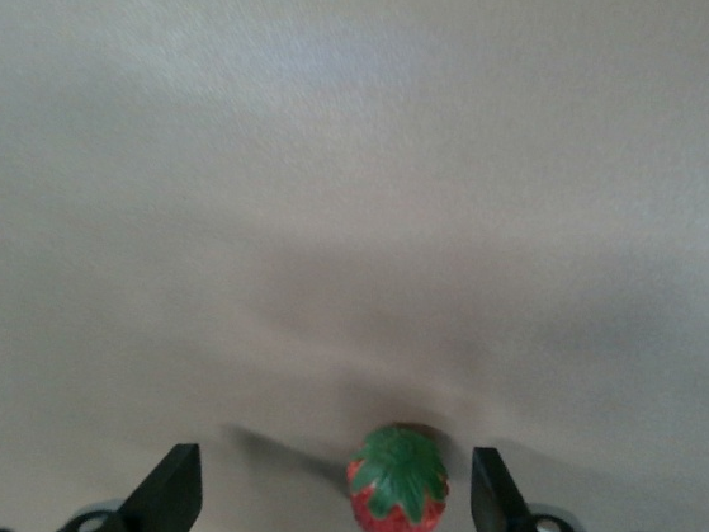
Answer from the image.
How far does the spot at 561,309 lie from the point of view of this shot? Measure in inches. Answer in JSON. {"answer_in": 5.8}
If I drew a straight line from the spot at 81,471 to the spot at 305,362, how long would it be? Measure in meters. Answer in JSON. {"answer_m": 0.097}
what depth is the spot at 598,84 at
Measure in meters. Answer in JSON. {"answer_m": 0.134}
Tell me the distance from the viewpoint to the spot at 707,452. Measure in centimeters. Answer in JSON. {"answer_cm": 14.8}
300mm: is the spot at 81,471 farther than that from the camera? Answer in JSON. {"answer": false}
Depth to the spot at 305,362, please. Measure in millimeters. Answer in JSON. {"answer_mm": 161}
